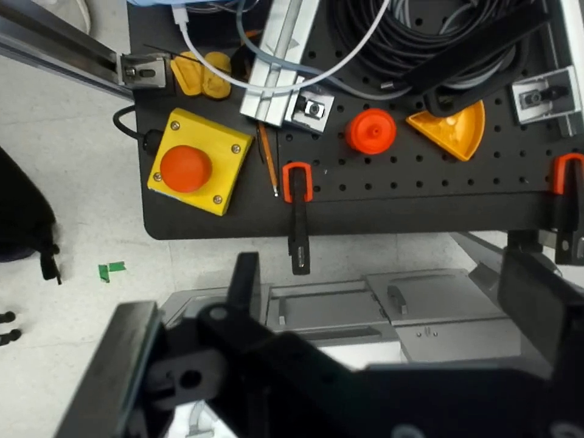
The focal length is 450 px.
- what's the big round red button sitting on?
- a yellow box
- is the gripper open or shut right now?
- it looks open
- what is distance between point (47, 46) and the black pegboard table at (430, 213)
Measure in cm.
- Approx. 36.5 cm.
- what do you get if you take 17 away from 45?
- 28
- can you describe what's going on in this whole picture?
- it's a view from above of a black table full of holes, with a yellow box with a big red button, a pencil, clamps, metal rails and coiled cables on it. there's a pale floor and some grey cabinets or drawers beyond the table's edge. dark, blurry gripper parts stick in from the bottom.
